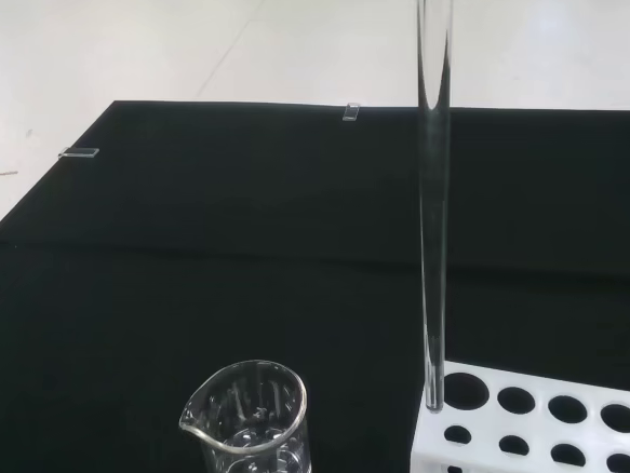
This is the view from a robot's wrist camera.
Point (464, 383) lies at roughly 1.4 feet from the camera.
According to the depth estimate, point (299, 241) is 2.2 feet from the camera.
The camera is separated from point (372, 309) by 1.9 feet.
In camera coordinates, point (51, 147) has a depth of 6.8 feet.
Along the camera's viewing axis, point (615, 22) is 6.2 feet out.
